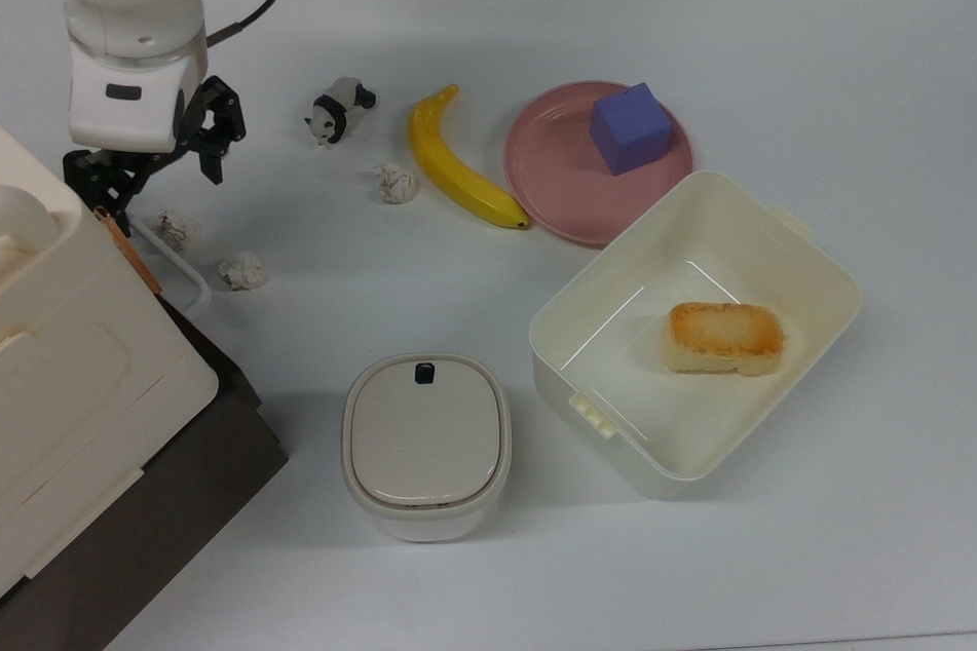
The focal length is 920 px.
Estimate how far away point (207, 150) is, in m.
0.754
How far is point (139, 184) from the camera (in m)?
0.717
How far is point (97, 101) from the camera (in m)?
0.589
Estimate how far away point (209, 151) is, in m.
0.756
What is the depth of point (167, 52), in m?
0.598
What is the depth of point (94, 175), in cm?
67.6
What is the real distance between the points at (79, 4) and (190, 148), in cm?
18.7
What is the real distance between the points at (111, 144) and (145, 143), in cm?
2.1
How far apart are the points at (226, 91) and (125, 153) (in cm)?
9.6
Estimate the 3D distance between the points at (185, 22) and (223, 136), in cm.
19.1
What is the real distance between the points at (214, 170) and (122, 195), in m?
0.096
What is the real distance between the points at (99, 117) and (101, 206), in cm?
14.1
